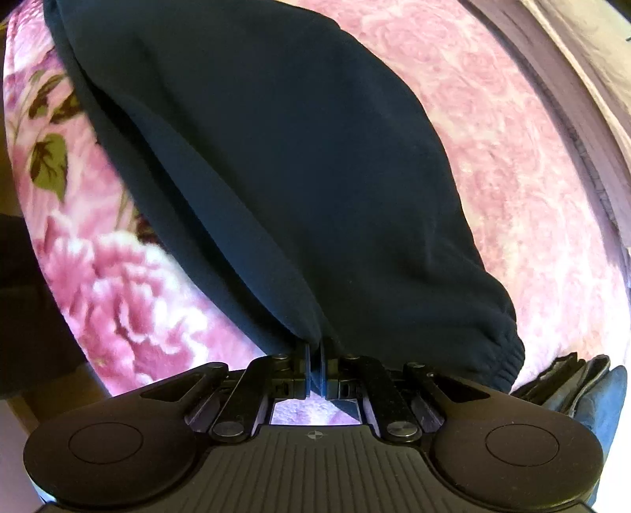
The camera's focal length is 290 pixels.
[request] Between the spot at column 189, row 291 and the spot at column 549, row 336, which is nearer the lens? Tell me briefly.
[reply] The spot at column 189, row 291, it seems.
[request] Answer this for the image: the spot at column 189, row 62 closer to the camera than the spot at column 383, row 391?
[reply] no
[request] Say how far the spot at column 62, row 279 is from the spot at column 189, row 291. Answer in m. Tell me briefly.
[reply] Roughly 0.118 m.
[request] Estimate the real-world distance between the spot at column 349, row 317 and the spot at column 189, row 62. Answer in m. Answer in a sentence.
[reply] The distance is about 0.230 m.
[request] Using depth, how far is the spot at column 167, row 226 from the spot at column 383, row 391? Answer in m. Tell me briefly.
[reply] Estimated: 0.162 m.
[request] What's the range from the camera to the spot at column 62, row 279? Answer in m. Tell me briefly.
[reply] 0.175 m, roughly.
